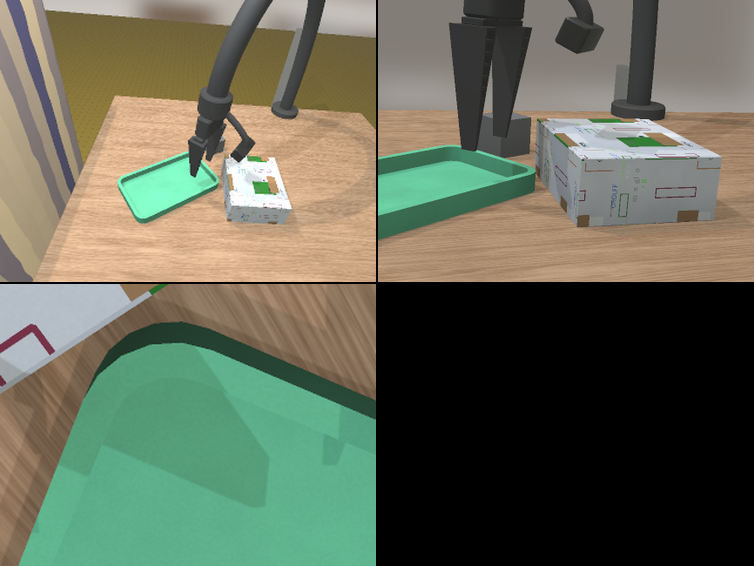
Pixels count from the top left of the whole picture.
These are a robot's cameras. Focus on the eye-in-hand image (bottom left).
the depth at the tray near <280, 552>?
=> 157 millimeters
the depth at the surface at <270, 506>?
=> 152 millimeters
the depth at the surface at <235, 527>?
=> 154 millimeters
the depth at the surface at <124, 549>?
=> 156 millimeters
